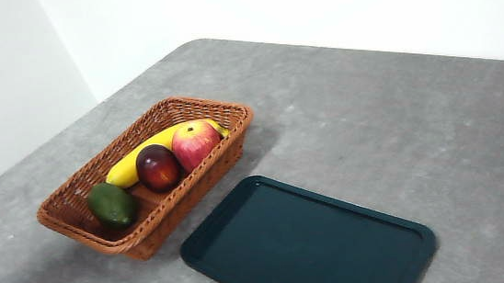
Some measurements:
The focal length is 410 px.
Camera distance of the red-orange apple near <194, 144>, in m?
0.574

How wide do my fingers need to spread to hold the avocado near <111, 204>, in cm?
5.3

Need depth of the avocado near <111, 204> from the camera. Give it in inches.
21.9

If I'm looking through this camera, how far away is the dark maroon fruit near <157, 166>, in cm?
57.2

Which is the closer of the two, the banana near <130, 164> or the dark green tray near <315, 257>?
dark green tray

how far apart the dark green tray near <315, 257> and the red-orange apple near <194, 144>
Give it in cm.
23.4

